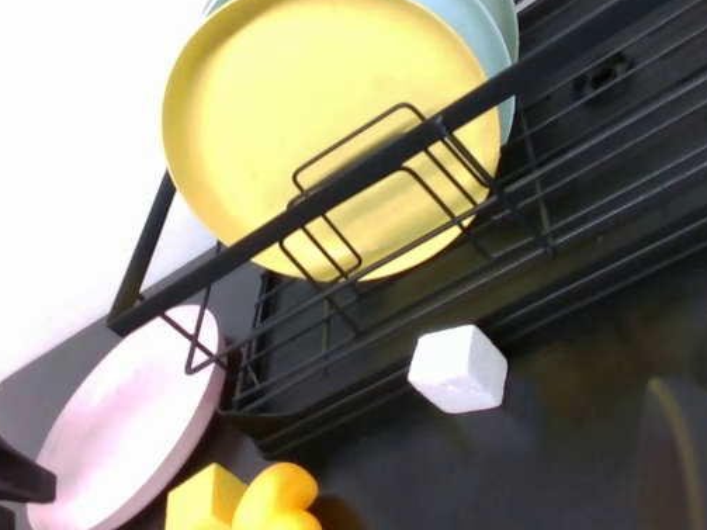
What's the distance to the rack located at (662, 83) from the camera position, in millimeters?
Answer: 499 millimeters
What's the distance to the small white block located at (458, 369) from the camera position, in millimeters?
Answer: 417 millimeters
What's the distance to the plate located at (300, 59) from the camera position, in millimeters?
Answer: 473 millimeters
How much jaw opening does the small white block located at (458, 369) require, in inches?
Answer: 2.1 inches
